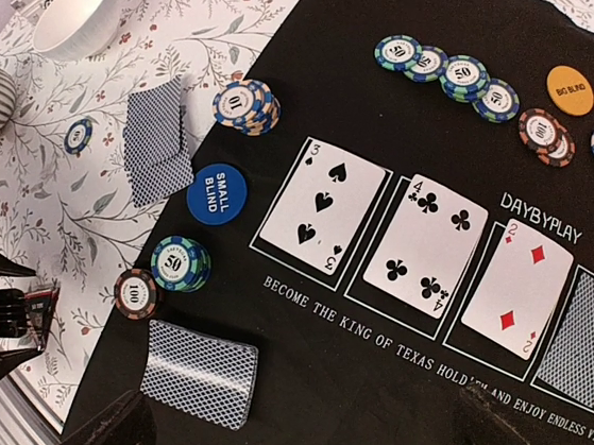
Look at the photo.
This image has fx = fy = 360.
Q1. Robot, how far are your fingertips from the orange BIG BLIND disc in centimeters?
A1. 32cm

